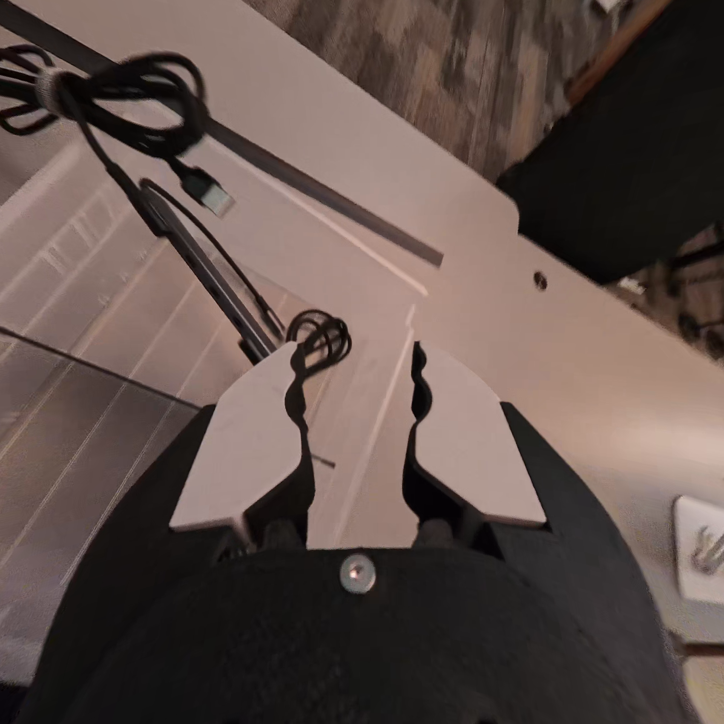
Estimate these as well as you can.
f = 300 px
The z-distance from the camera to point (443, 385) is 3.9 inches.
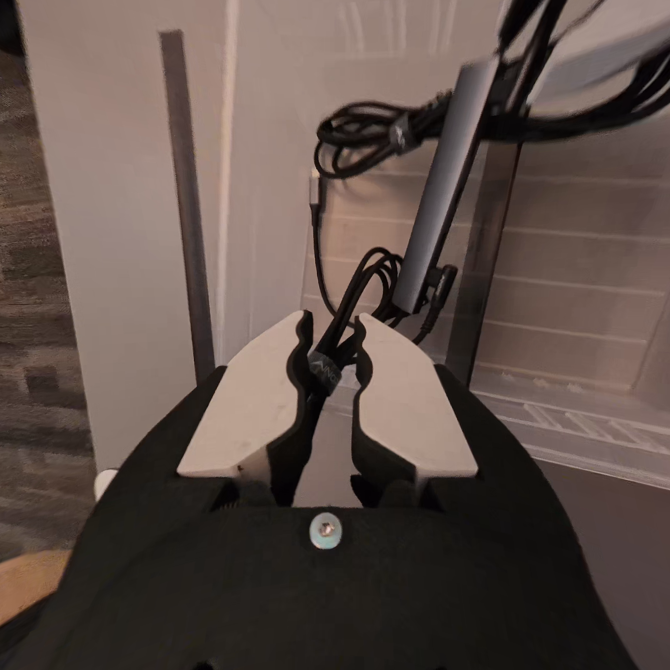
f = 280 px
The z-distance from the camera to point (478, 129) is 5.0 inches.
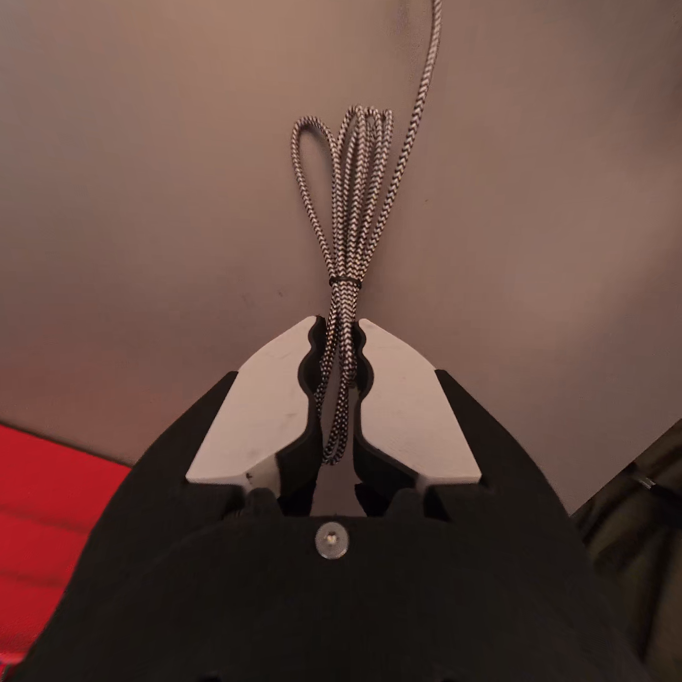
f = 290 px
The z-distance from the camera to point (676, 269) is 7.4 inches.
